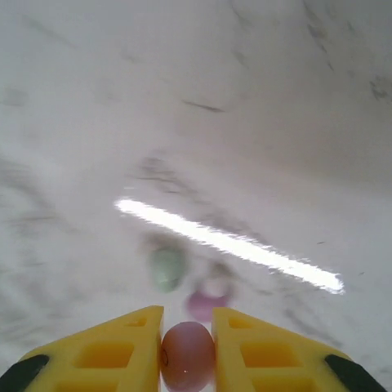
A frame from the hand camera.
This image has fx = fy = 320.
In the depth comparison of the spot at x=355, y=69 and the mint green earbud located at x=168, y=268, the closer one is the spot at x=355, y=69.
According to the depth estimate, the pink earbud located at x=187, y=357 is 8cm from the camera.
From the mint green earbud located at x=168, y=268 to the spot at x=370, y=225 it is 9cm.
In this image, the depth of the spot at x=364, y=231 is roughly 13cm.
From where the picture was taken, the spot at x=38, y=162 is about 17cm away.
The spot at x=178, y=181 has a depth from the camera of 15cm.
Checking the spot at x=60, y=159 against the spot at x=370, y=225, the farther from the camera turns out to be the spot at x=60, y=159.
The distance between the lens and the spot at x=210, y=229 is 15cm.
